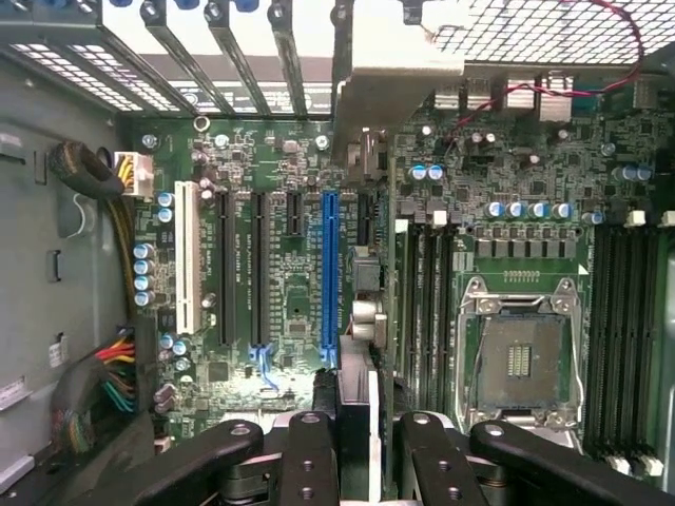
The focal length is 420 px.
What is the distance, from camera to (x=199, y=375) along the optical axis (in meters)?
0.249

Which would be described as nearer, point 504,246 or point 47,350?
point 47,350

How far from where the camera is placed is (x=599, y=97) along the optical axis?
23.9 cm

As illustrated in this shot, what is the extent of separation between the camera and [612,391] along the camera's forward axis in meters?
0.251

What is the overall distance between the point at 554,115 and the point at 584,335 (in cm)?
13.4

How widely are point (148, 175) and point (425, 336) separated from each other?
0.603 ft

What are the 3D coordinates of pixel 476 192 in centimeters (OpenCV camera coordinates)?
(8.3, -3.9, 24.6)

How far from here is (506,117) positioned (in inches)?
9.25

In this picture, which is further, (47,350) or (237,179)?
(237,179)

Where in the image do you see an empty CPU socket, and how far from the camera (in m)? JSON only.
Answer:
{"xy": [522, 359], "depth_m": 0.252}

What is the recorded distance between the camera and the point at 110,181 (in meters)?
0.196

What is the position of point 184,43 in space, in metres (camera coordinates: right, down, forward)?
(-0.054, -0.077, 0.147)

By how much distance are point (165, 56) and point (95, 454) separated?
17.0 centimetres

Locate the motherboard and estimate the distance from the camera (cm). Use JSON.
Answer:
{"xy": [527, 190], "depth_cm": 24.7}

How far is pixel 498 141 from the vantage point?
24.4 centimetres

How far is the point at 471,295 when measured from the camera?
24.6 centimetres

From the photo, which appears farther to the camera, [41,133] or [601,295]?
[601,295]

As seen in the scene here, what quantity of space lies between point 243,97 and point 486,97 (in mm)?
131

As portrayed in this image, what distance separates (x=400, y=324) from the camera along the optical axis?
247mm

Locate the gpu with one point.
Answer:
(392, 79)
